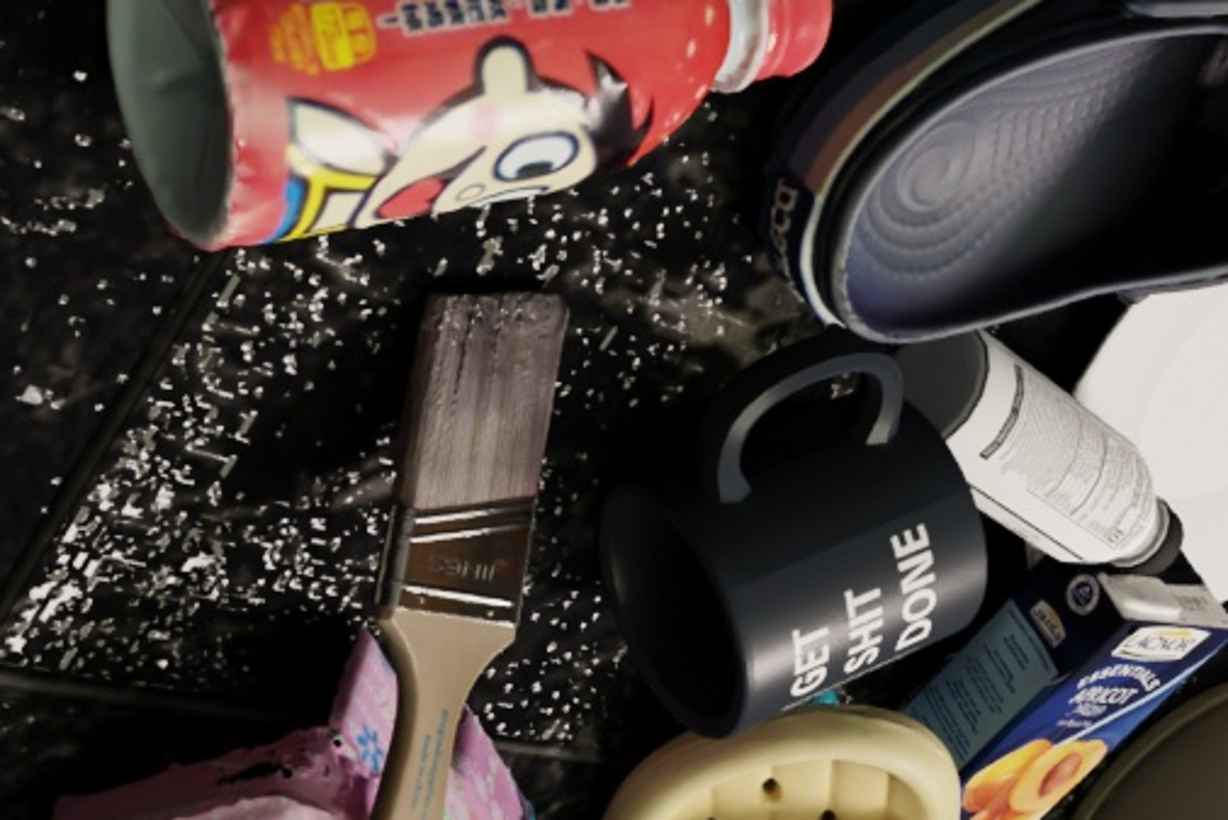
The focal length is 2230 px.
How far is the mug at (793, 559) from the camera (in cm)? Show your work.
Opposite edges: (618, 623), (960, 466)
Actual size ≈ 9.7 cm
Apparent size = √((960 − 618)² + (623 − 466)²) = 376 px
Depth = focal length × actual size / apparent size = 2230 × 9.7 / 376 = 57.5 cm
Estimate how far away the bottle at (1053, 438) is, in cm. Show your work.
Opposite edges: (897, 352), (1169, 563)
Actual size ≈ 9.9 cm
Apparent size = √((1169 − 897)² + (563 − 352)²) = 344 px
Depth = focal length × actual size / apparent size = 2230 × 9.9 / 344 = 64.2 cm
